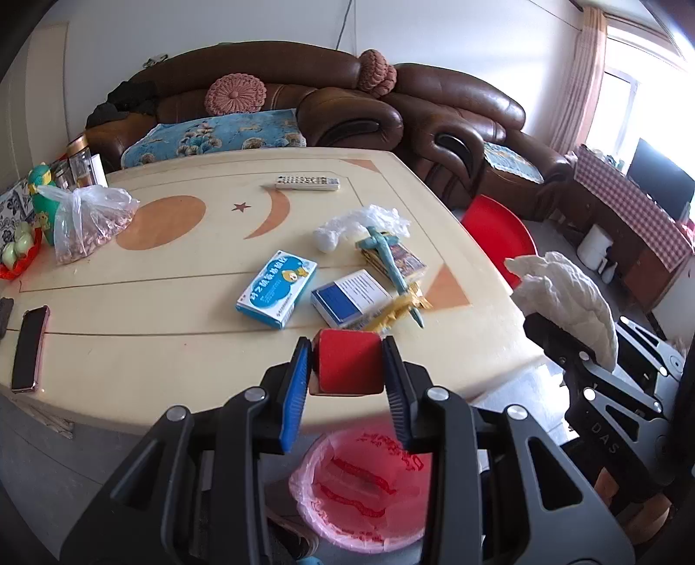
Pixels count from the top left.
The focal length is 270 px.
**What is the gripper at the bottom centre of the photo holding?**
It is holding a small red box-shaped object between its jaws.

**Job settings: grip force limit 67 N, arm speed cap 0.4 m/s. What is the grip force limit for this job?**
The grip force limit is 67 N.

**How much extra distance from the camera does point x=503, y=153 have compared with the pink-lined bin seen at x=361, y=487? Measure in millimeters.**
Point x=503, y=153 is farther by 912 mm.

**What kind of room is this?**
A living room with leather sofas

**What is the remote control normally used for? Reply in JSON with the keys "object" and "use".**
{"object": "remote control", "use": "operating a device such as a television from a distance"}

